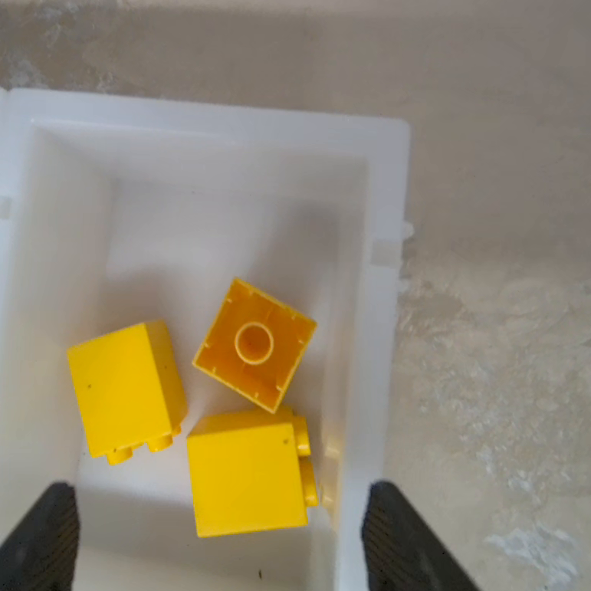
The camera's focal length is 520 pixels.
- After a vertical flip (top swapped with bottom), which half of the image would the yellow lego near 125,373 be in, left or right?
= left
- Tap the yellow brick near 257,338 on its left side, camera view. Does the yellow brick near 257,338 end up closer or farther, relative to the yellow lego near 125,373?
= farther
